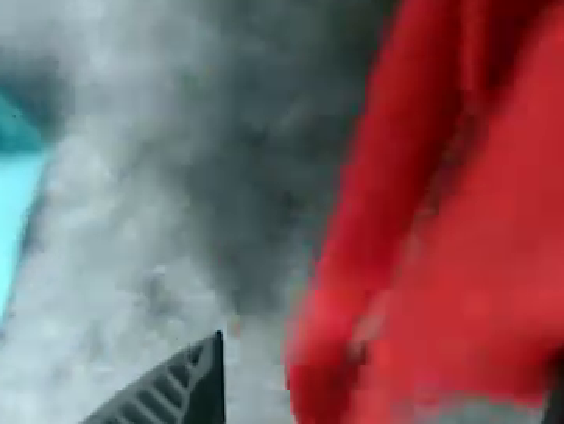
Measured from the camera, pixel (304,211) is 4.2 inches away.
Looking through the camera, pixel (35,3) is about 3.3 inches away.
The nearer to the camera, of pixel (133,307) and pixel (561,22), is pixel (561,22).
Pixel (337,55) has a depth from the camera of 3.4 inches.
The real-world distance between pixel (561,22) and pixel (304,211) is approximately 1.8 inches.
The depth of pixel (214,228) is 4.4 inches.
